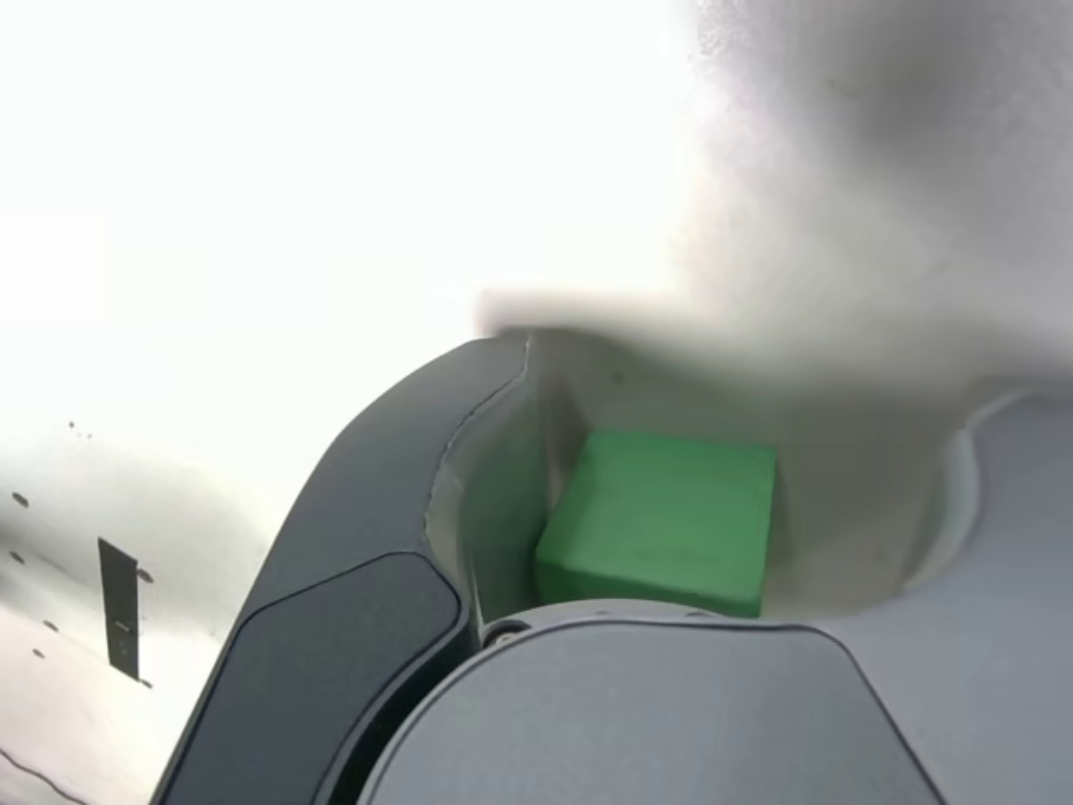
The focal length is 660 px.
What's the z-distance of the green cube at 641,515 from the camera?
12.5 centimetres
